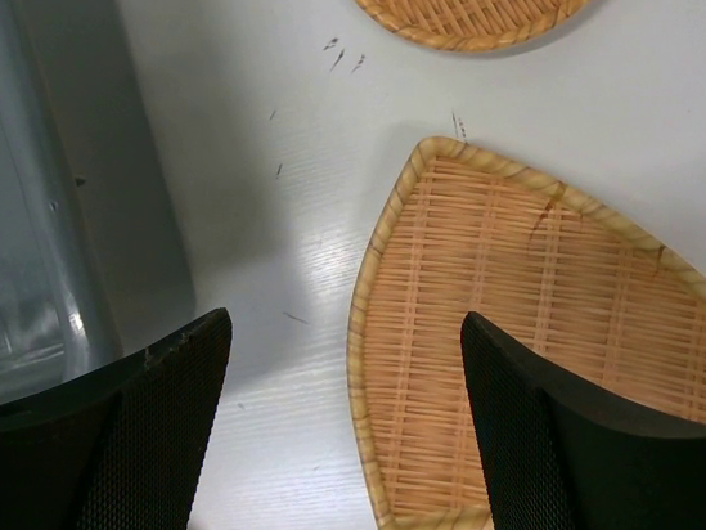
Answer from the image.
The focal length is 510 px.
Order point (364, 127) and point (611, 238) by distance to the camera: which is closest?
Point (611, 238).
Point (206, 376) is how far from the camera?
13 centimeters.
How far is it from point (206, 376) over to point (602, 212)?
22 centimeters.
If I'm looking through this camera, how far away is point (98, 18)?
34 centimeters.
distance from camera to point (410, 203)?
28 centimeters.
